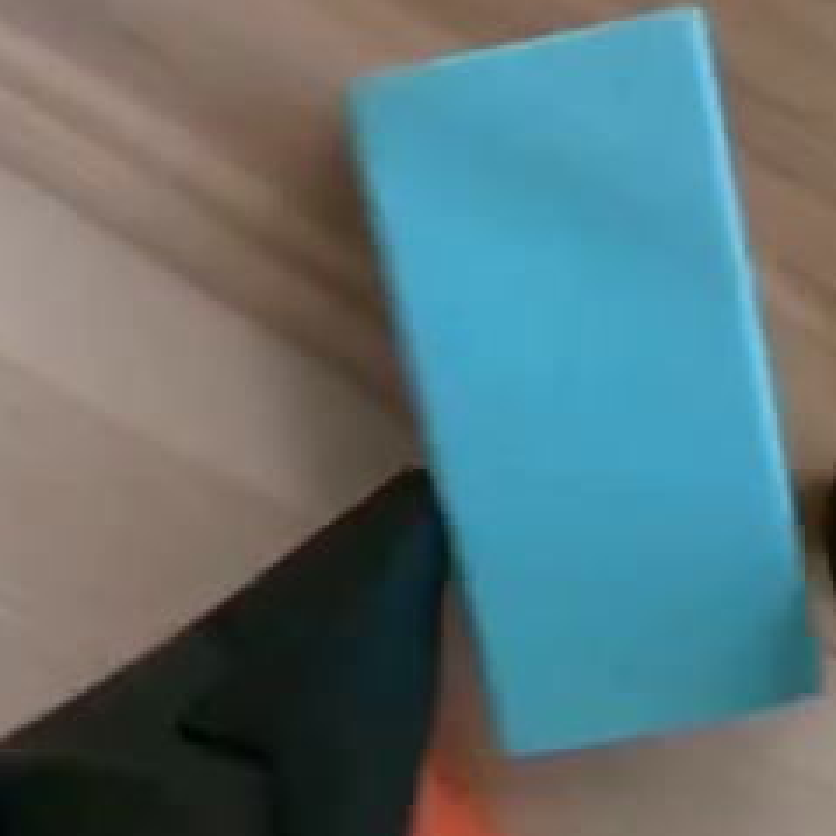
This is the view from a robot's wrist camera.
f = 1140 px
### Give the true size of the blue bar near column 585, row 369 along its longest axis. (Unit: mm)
60 mm

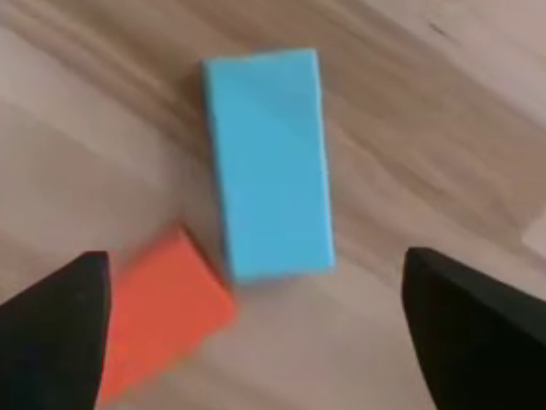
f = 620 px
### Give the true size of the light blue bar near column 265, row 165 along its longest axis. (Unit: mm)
61 mm

